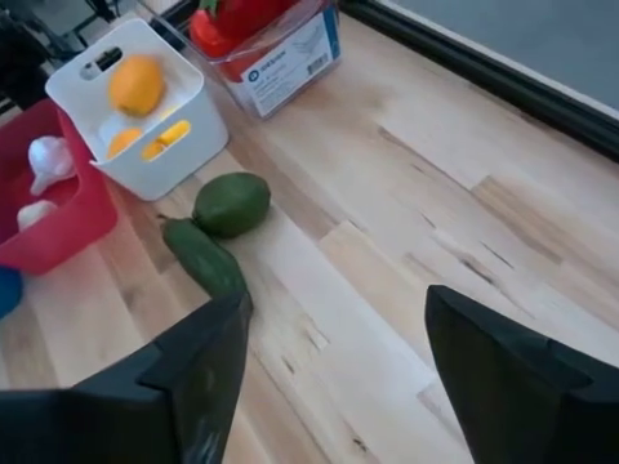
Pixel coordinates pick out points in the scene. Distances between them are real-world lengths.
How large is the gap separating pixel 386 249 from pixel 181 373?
31.0cm

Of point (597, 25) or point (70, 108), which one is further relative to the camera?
point (597, 25)

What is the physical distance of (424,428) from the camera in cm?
28.9

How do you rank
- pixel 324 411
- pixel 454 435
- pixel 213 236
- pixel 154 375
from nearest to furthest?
pixel 154 375
pixel 454 435
pixel 324 411
pixel 213 236

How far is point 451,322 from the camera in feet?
0.299

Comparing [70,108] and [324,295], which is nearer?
[324,295]

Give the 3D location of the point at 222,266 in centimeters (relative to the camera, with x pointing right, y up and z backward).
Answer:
(-7.5, -3.0, -36.2)

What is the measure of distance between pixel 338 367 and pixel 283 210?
15.8 cm

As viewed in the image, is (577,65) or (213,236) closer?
(213,236)

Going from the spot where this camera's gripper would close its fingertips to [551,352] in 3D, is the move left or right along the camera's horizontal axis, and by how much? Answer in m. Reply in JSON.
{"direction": "right", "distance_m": 0.032}

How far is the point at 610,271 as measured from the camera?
306 millimetres

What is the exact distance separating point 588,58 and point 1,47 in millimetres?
1633

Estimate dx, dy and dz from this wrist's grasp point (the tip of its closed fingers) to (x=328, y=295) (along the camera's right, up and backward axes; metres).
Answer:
(0.007, -0.035, -0.244)

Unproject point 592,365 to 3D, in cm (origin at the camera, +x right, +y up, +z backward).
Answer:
(4.5, -2.1, -6.7)

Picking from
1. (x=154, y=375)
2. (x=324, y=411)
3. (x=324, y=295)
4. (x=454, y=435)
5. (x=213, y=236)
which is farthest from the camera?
(x=213, y=236)

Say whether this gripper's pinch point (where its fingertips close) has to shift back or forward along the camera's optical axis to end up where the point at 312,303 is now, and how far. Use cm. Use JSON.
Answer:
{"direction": "forward", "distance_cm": 24.5}

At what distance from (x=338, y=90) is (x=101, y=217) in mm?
288

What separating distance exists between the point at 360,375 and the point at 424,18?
38.3 centimetres

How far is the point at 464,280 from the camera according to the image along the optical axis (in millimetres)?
330

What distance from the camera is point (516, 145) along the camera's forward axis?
1.231ft

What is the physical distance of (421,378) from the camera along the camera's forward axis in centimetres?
30.5

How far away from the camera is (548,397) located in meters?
0.062

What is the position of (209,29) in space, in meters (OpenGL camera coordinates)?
(-0.095, 0.193, -0.397)

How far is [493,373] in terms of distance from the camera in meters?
0.076

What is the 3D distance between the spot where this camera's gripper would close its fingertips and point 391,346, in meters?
0.228

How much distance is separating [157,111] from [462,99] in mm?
348

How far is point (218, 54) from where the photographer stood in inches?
15.47
